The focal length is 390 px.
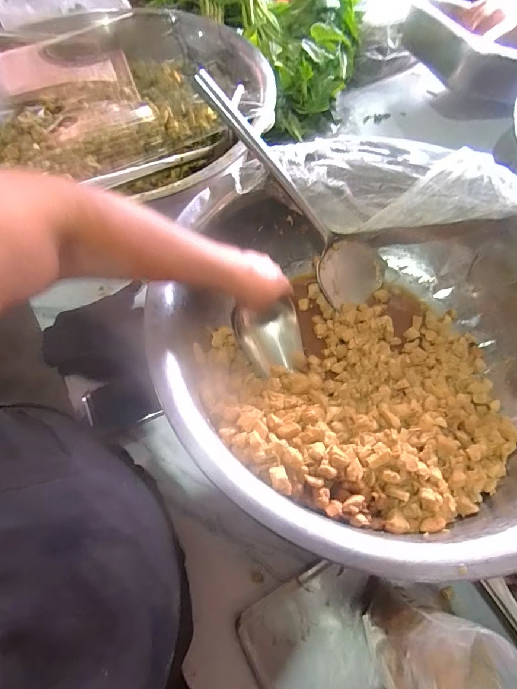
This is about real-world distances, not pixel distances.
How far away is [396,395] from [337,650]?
0.31 meters

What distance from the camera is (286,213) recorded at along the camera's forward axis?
622mm

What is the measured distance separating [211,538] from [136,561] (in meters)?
0.24

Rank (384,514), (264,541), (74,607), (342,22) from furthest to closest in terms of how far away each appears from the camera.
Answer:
(342,22)
(264,541)
(384,514)
(74,607)

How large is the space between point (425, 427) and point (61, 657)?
1.340ft

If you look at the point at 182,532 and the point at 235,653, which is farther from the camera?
the point at 182,532

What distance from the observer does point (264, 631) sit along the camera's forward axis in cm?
44.4

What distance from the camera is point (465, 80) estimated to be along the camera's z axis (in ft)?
2.61

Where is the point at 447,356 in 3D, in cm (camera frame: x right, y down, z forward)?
(27.3, 1.7, 56.5)

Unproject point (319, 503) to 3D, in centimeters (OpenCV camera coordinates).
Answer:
(6.1, 15.9, 39.0)

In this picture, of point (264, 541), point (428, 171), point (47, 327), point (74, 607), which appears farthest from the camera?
point (47, 327)

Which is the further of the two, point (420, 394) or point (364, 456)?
point (420, 394)

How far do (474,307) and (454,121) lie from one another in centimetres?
54.1

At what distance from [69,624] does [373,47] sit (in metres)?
1.23

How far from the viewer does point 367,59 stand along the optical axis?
94.5 cm

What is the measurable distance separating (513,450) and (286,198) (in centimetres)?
45.9

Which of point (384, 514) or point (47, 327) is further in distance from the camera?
point (47, 327)

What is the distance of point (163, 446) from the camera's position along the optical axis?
54.1cm

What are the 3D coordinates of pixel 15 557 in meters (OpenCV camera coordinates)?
(-0.111, 0.097, 0.178)

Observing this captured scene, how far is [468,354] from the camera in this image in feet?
1.87

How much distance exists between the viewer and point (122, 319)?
632 millimetres

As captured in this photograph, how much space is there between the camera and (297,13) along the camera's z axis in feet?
2.79

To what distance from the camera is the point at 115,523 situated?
0.27 meters
